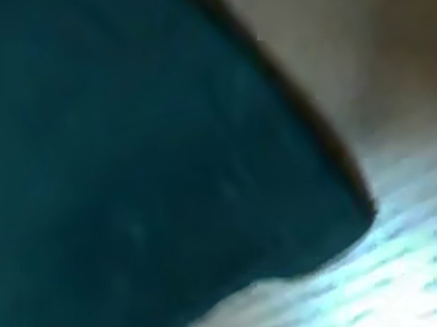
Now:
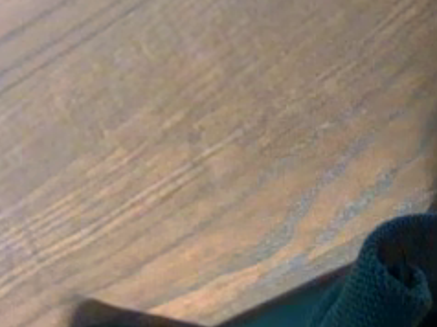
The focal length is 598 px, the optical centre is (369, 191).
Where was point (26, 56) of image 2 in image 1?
out of view
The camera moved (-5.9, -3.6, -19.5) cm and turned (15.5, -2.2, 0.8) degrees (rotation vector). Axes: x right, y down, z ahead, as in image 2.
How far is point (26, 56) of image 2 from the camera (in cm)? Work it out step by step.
Match in image 1: out of view, so can't triangulate
Estimated depth ≈ 39.0 cm
